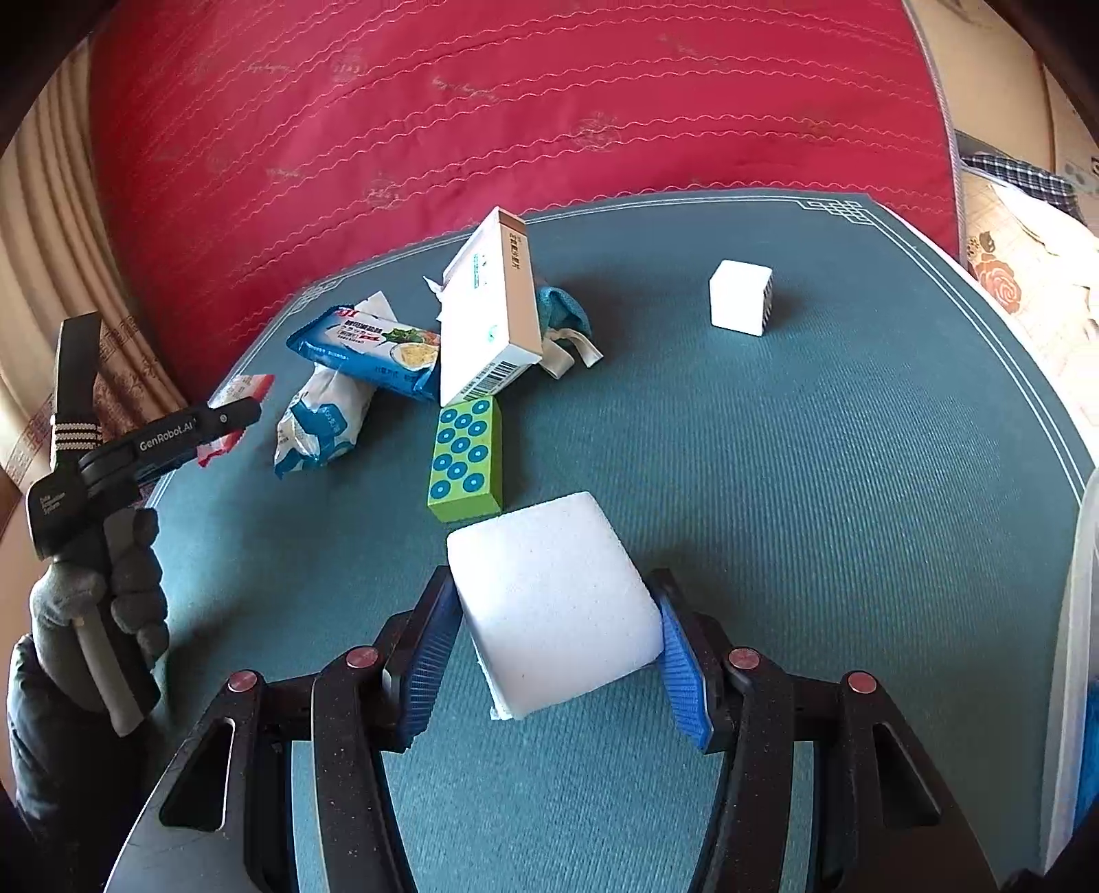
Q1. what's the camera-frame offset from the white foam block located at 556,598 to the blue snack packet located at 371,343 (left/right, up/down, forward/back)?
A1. Left: 10.2 cm, up: 10.2 cm and forward: 11.2 cm.

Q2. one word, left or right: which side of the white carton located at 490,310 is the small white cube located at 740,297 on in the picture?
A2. Right.

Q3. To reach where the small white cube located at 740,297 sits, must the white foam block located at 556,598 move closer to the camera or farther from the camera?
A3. Farther.

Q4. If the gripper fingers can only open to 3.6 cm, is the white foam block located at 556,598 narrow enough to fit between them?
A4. No.

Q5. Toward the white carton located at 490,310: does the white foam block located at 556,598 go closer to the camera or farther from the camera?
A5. Farther.

